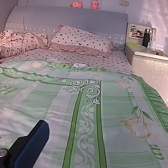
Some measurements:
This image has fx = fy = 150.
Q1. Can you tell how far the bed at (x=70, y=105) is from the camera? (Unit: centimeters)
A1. 59.7cm

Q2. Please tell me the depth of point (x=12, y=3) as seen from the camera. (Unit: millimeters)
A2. 2275mm

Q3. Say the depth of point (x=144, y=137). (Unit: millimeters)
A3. 414mm

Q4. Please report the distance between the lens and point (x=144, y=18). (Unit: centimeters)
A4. 222.5cm

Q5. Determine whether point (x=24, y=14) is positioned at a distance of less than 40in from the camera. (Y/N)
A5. N

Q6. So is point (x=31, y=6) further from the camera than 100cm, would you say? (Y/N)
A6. Y

